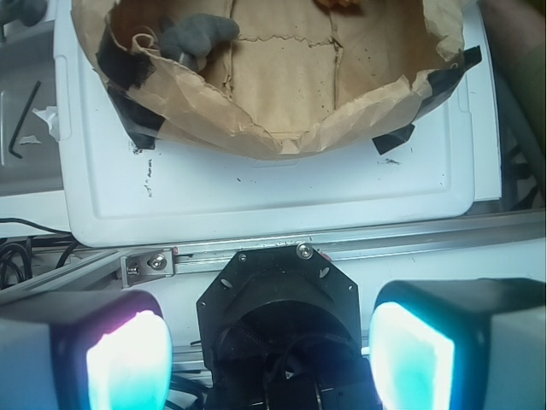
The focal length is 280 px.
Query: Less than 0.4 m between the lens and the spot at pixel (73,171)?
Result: yep
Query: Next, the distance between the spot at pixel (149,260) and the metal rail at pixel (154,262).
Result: 0.004 m
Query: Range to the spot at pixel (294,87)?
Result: 0.257 m
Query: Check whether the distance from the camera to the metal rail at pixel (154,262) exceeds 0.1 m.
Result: yep
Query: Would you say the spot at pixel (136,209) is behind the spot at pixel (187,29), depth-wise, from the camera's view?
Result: yep
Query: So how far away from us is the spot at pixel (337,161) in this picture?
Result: 0.268 m
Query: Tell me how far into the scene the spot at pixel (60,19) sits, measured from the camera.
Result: 0.258 m
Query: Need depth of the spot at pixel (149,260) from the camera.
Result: 0.263 m
